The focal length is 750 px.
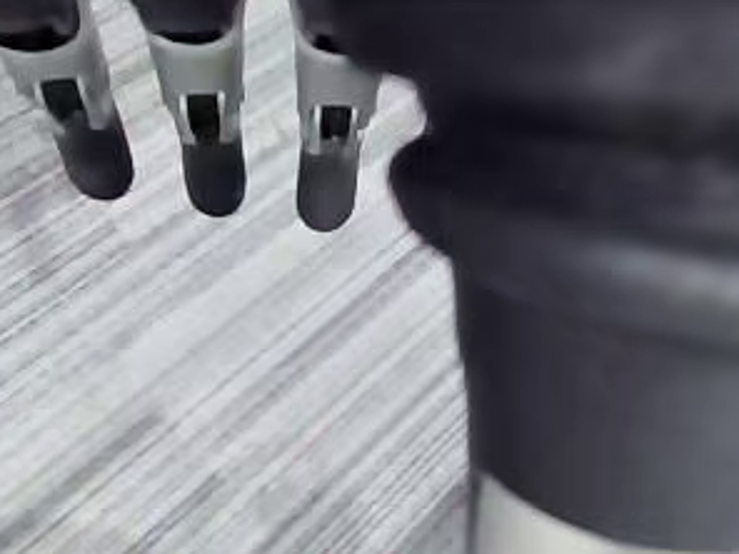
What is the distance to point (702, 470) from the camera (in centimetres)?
6.3

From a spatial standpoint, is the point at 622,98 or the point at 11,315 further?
the point at 11,315

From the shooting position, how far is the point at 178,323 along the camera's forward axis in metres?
0.592

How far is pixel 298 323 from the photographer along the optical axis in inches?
25.06

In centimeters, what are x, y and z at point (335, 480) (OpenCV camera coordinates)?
(-3.0, 17.0, 61.7)

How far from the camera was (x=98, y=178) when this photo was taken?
0.174 metres

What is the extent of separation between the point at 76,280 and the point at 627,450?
0.559 m

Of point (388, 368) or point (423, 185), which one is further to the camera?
point (388, 368)

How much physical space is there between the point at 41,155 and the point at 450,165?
58.4cm

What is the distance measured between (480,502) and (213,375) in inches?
21.28

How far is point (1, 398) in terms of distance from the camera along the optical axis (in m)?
0.525

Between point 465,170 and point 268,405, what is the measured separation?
57.0cm

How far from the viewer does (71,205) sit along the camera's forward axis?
57.6cm

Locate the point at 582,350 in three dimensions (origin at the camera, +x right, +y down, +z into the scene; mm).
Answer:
(17, 6, 62)

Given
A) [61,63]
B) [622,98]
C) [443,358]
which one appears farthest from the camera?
[443,358]

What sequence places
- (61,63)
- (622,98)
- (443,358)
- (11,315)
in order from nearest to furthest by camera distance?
1. (622,98)
2. (61,63)
3. (11,315)
4. (443,358)

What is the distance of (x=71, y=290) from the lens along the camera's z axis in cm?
56.2

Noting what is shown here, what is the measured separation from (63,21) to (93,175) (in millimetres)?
56

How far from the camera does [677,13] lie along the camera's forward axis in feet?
0.150

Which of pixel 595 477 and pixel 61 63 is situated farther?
pixel 61 63

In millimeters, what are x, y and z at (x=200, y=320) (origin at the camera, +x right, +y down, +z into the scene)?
(-138, 36, 601)

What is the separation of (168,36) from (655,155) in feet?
0.322

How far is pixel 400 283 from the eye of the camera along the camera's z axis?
687 millimetres
